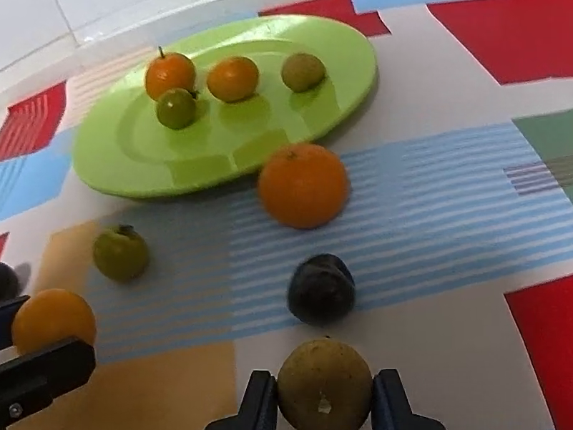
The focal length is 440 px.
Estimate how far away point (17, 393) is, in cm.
10.6
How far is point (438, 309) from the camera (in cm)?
17.0
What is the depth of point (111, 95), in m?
0.31
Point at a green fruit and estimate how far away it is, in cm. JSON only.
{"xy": [120, 252], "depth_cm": 19.3}
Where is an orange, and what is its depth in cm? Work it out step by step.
Location: (302, 184)
Edge pixels: (257, 186), (349, 186)
Apparent size = 349 − 257 = 92 px
Actual size ≈ 4.1 cm
Depth = focal length × actual size ÷ apparent size = 440 × 4.1 ÷ 92 = 19.6 cm
